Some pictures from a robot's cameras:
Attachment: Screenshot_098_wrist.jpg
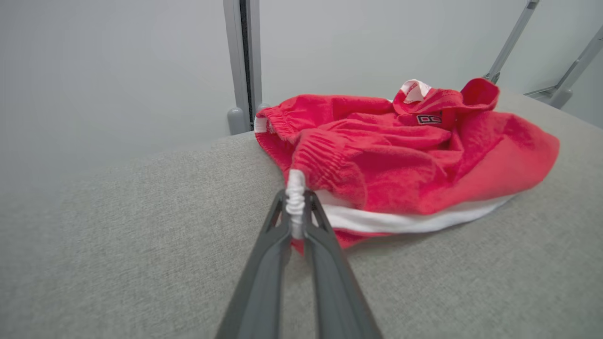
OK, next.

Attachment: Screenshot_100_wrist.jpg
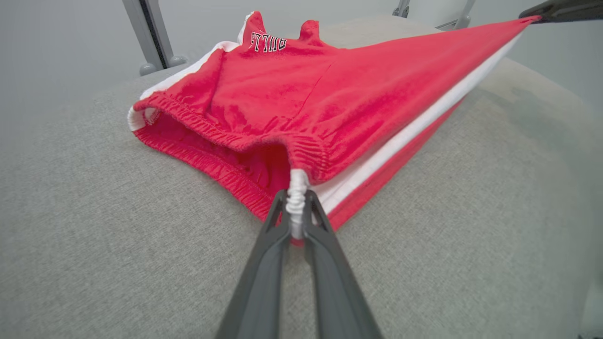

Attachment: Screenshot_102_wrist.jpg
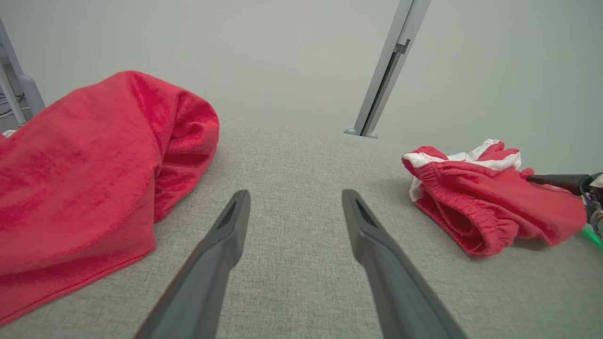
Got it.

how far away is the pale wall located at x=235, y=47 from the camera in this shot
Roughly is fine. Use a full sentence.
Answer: The range from the camera to the pale wall located at x=235, y=47 is 57 cm.
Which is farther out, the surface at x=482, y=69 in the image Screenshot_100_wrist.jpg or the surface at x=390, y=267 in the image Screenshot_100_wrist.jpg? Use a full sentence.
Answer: Depth comparison of the surface at x=482, y=69 in the image Screenshot_100_wrist.jpg and the surface at x=390, y=267 in the image Screenshot_100_wrist.jpg: the farther is the surface at x=482, y=69 in the image Screenshot_100_wrist.jpg.
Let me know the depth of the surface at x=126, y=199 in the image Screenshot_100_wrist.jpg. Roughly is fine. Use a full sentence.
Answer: The distance from the camera to the surface at x=126, y=199 in the image Screenshot_100_wrist.jpg is 16 cm.
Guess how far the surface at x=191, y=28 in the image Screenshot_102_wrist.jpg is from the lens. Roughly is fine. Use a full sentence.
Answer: The surface at x=191, y=28 in the image Screenshot_102_wrist.jpg has a depth from the camera of 54 cm.
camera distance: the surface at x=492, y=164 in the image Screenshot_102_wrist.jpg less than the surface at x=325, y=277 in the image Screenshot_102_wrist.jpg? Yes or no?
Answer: no
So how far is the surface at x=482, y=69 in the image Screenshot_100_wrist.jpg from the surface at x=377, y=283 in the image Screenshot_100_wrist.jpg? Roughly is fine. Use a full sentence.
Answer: From the surface at x=482, y=69 in the image Screenshot_100_wrist.jpg to the surface at x=377, y=283 in the image Screenshot_100_wrist.jpg it is 21 cm.
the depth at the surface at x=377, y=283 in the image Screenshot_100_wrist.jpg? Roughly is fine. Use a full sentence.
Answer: The distance from the camera to the surface at x=377, y=283 in the image Screenshot_100_wrist.jpg comes out to 14 cm.
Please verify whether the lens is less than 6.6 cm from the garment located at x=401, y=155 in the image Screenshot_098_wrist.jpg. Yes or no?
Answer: no
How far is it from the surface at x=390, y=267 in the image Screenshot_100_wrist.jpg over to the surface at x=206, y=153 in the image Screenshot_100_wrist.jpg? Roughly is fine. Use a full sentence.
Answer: The Euclidean distance from the surface at x=390, y=267 in the image Screenshot_100_wrist.jpg to the surface at x=206, y=153 in the image Screenshot_100_wrist.jpg measures 16 cm.
